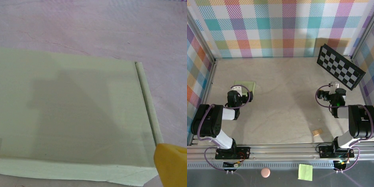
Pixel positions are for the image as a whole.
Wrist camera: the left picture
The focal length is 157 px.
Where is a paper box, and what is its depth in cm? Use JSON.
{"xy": [57, 113], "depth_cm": 11.6}
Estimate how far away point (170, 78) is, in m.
0.21
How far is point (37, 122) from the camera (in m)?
0.11
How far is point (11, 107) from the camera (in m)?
0.12
